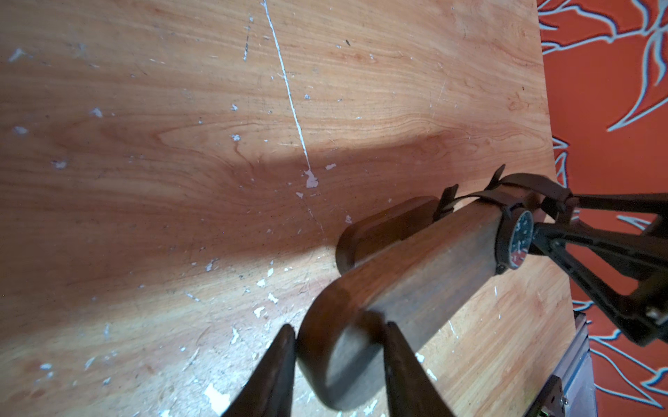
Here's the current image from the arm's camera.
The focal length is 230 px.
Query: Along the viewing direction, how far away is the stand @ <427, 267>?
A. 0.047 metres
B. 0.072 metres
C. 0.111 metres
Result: C
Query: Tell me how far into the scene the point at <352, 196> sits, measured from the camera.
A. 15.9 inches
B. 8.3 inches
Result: B
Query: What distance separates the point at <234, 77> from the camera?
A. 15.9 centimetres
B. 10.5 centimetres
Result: A
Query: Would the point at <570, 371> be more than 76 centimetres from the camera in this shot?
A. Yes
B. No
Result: B
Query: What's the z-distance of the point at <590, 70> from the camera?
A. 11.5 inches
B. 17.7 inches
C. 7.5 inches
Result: B
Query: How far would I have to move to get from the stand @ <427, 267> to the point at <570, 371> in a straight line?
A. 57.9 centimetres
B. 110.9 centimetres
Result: A
